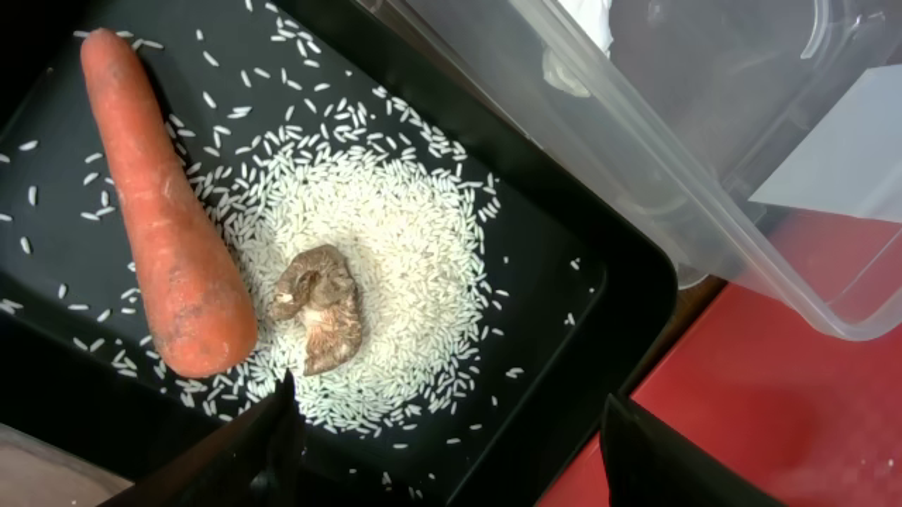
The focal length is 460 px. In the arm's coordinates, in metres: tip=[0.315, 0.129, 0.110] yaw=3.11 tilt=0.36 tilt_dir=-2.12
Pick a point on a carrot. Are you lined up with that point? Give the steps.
Carrot: pixel (199, 307)
Where the gripper would land: (401, 292)
Offset right in the image ≈ -0.074 m
Offset up in the image ≈ 0.005 m (measured in the arm's xy plane; from this camera angle, the point appears below the landing spot)
Image right, in the arm's axes = (cos(yaw), sin(yaw)) = (cos(3.11), sin(3.11)) = (-1.000, 0.032)
Image up, in the arm's axes = (-sin(yaw), cos(yaw)) = (-0.032, -1.000)
Move = offset right × image right + offset up × image up = -0.074 × (-1.000, 0.032) + 0.005 × (-0.032, -1.000) = (0.074, -0.007) m
Target = tip + move = (0.315, 0.129) + (0.074, -0.007) = (0.389, 0.122) m
Length of the move = √(0.074² + (-0.007)²) = 0.074 m
Lined up (within 0.02 m)? 0.074 ≥ 0.02, so no
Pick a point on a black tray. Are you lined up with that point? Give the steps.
Black tray: pixel (95, 413)
Where the gripper would land: (401, 292)
Offset right in the image ≈ -0.119 m
Offset up in the image ≈ -0.040 m
Image right, in the arm's axes = (cos(yaw), sin(yaw)) = (cos(3.11), sin(3.11)) = (-1.000, 0.032)
Image up, in the arm's axes = (-sin(yaw), cos(yaw)) = (-0.032, -1.000)
Move = offset right × image right + offset up × image up = -0.119 × (-1.000, 0.032) + (-0.040) × (-0.032, -1.000) = (0.120, 0.036) m
Target = tip + move = (0.315, 0.129) + (0.120, 0.036) = (0.435, 0.165) m
Length of the move = √(0.120² + 0.036²) = 0.125 m
Lined up (within 0.02 m)? 0.125 ≥ 0.02, so no
